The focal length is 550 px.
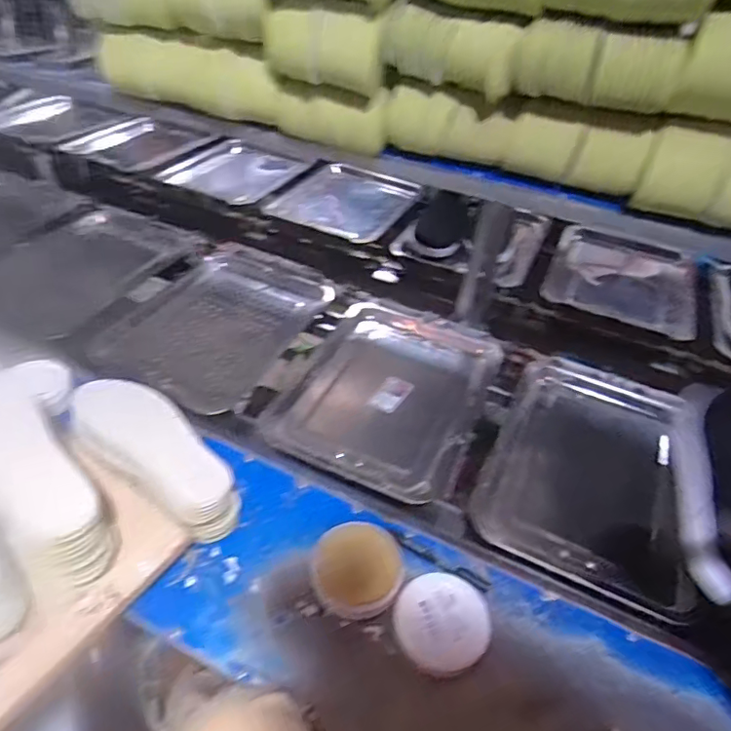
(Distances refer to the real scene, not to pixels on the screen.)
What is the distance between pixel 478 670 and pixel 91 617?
403mm

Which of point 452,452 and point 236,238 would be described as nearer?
point 452,452

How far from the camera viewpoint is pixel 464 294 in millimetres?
947

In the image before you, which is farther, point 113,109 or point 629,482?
point 113,109

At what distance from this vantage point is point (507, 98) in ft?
1.85

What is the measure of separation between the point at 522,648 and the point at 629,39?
610 millimetres

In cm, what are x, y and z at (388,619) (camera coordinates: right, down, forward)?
(2.5, 28.1, 60.6)

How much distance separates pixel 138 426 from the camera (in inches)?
26.79

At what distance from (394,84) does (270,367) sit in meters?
0.47

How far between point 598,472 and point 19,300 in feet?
3.79

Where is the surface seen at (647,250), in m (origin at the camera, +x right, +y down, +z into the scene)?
(0.630, -0.256, 1.223)

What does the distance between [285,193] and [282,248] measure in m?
0.20

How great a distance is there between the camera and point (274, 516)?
703mm

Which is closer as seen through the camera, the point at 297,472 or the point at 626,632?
the point at 626,632

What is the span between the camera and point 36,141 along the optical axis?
60.58 inches

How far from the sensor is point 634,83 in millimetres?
483

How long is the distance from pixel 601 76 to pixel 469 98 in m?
0.13

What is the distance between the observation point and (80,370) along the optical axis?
83.6 centimetres

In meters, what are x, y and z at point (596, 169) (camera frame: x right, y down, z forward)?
(0.235, -0.199, 0.555)

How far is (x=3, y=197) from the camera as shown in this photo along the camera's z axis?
115.8 cm

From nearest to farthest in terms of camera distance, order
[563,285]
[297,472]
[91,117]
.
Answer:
[297,472] → [563,285] → [91,117]

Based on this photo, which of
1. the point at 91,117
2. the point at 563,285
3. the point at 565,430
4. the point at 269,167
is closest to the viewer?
the point at 565,430

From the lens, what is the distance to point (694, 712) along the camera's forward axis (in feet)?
1.84
